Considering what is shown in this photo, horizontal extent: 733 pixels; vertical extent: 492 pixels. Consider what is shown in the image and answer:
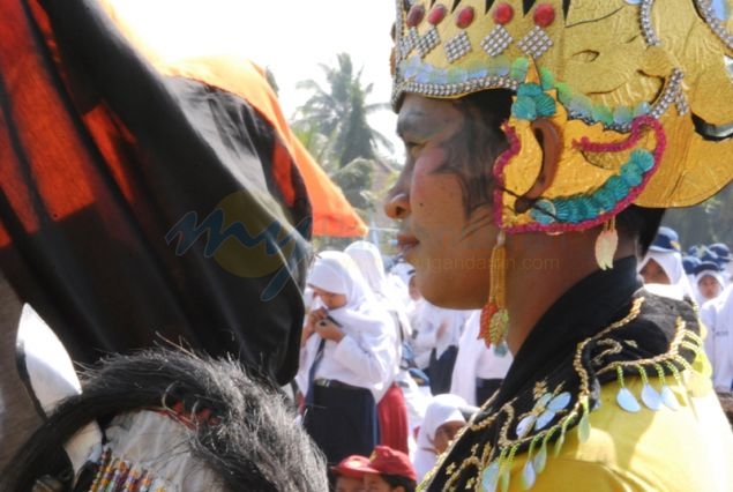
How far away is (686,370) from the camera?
312 cm

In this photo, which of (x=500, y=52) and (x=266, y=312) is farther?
(x=266, y=312)

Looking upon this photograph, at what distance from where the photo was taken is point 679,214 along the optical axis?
231 feet

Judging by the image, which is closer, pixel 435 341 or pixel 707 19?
pixel 707 19

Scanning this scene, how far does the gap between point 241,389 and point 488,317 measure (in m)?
0.72

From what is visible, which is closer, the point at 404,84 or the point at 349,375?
the point at 404,84

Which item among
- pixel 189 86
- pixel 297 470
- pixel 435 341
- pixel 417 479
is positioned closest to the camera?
pixel 297 470

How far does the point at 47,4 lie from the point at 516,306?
3.24ft

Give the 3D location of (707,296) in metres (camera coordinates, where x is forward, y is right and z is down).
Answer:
(21.36, 3.59, 0.53)

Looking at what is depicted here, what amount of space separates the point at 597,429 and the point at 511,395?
2.02 ft

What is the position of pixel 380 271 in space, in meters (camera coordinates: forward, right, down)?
(14.77, 0.10, 0.19)

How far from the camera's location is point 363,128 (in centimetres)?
7594

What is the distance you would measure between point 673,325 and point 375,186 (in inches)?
2960

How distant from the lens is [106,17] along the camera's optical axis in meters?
3.67

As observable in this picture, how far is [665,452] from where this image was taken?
287 cm

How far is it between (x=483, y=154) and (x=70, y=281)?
81 cm

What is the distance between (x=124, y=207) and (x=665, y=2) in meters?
1.10

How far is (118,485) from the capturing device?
8.85 feet

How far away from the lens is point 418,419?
42.8ft

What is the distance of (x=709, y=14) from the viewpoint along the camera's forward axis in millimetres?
3367

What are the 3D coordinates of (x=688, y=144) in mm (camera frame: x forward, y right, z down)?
(3445, 547, -172)

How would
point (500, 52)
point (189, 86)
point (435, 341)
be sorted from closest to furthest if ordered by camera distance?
point (500, 52)
point (189, 86)
point (435, 341)

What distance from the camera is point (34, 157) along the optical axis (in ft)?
11.9
